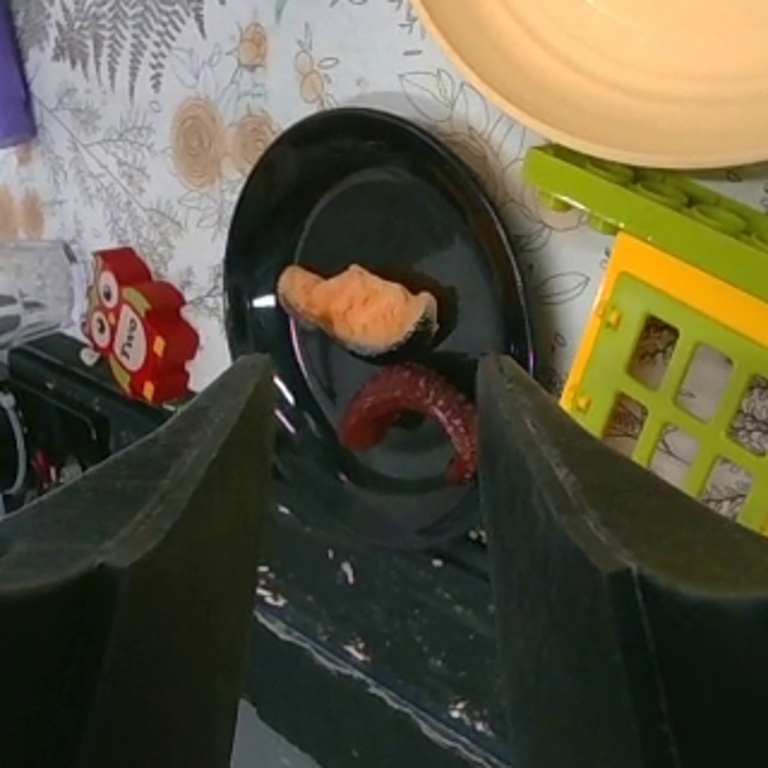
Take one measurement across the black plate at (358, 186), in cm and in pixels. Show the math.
Physical size ≈ 14.7 cm
Edges: (313, 116), (448, 541)
Size in pixels = sqrt((448 - 313)^2 + (541 - 116)^2) = 446 px
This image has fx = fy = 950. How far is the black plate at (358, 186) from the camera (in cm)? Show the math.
Distance from the camera = focal length * physical size / size in pixels = 950 * 14.7 / 446 = 31.3 cm
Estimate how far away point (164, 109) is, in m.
0.421
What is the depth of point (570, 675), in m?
0.075
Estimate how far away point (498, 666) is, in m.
0.323
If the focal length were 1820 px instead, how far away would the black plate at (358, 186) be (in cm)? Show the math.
Distance from the camera = focal length * physical size / size in pixels = 1820 * 14.7 / 446 = 60.0 cm
